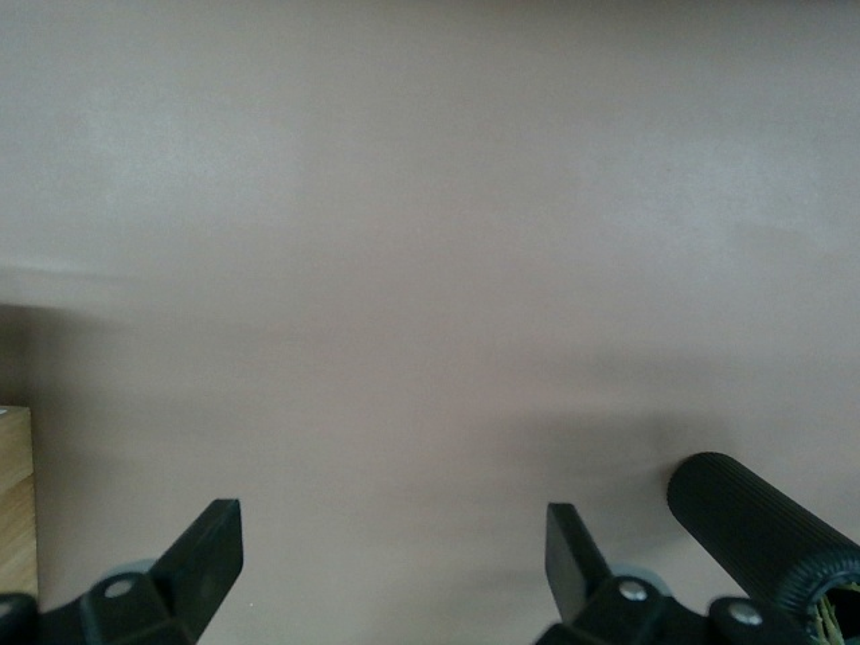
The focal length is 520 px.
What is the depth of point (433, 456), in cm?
57.6
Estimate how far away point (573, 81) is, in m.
0.51
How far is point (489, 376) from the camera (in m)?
0.56
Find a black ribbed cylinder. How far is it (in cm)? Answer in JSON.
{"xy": [784, 556], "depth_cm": 41.9}
